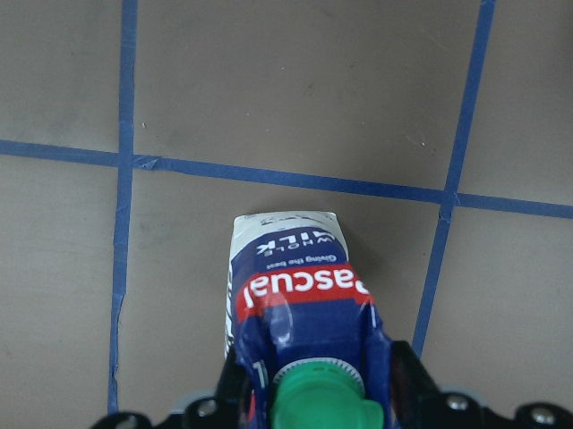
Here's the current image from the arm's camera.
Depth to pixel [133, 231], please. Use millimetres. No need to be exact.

Pixel [133, 231] has a depth from the camera of 303 mm.

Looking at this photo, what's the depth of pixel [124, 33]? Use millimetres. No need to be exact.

From the lens, pixel [124, 33] is about 273 mm away.

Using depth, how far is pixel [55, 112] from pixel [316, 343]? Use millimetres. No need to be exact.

Measured in 3D, the distance from pixel [55, 112] to pixel [316, 343] is 248 mm.

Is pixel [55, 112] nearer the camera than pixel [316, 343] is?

No.

